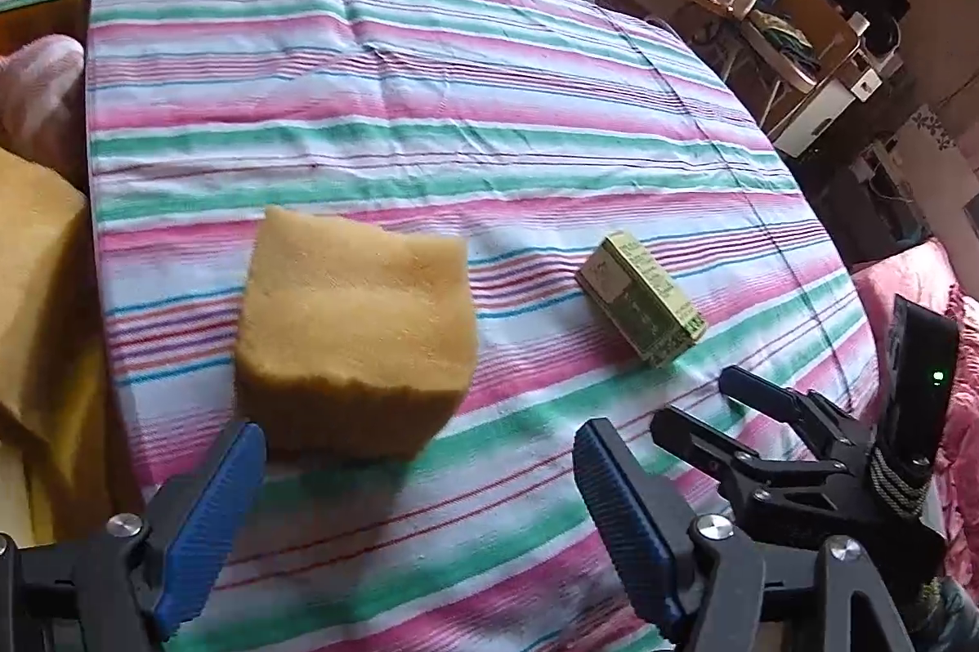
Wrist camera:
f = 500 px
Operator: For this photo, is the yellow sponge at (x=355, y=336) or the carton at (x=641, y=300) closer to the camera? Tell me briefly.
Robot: The yellow sponge is closer to the camera.
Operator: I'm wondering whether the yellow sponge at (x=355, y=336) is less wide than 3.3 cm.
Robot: No
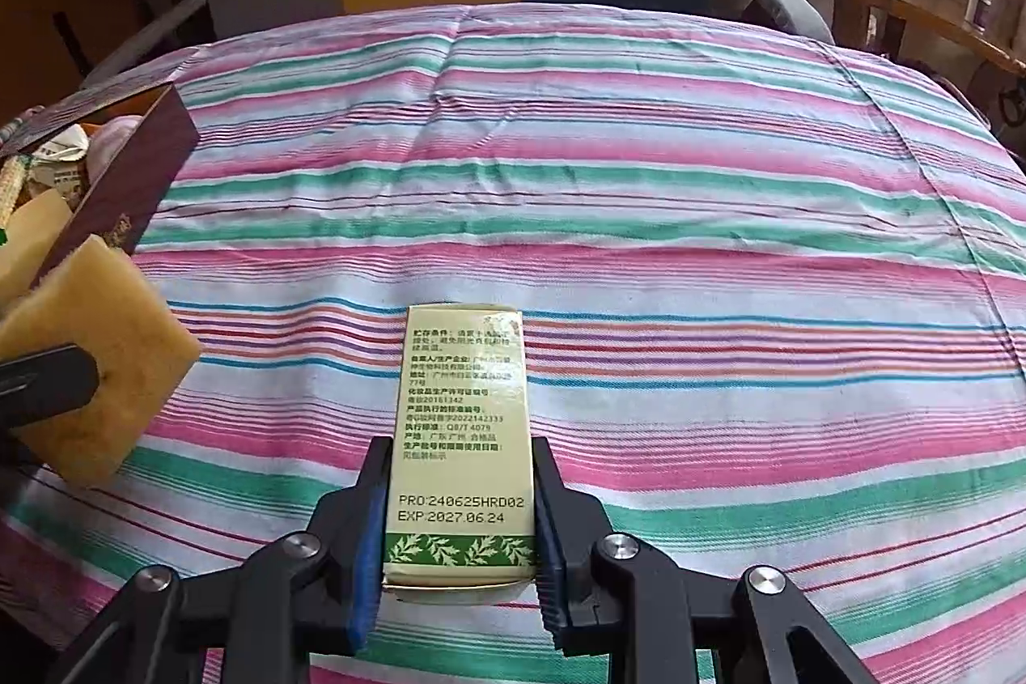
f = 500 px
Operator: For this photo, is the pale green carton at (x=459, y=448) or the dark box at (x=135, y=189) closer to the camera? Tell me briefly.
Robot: The pale green carton is closer to the camera.
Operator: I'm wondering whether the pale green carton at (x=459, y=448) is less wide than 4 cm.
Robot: Yes
